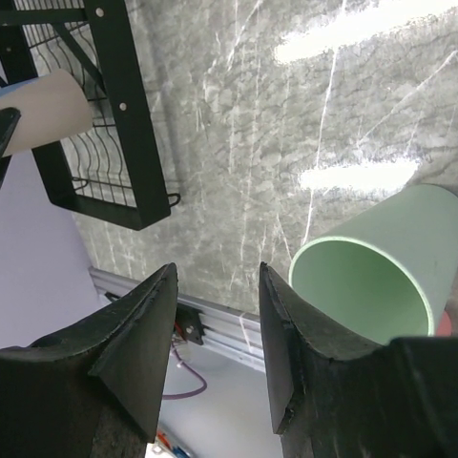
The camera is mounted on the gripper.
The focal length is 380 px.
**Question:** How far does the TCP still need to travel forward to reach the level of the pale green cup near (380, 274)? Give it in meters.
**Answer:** 0.072m

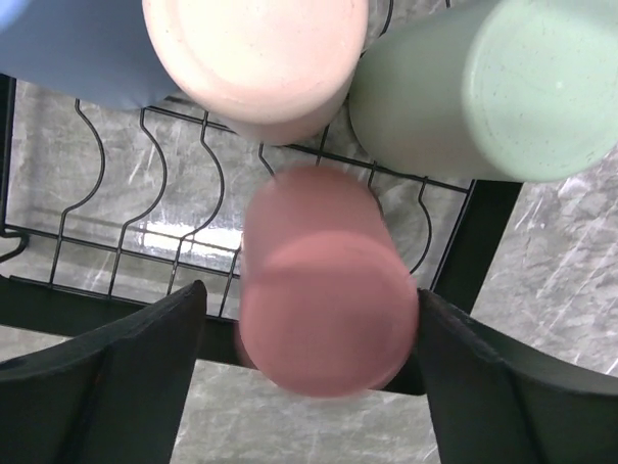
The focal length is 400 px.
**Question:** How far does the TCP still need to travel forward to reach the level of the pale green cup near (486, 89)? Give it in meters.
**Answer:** 0.031m

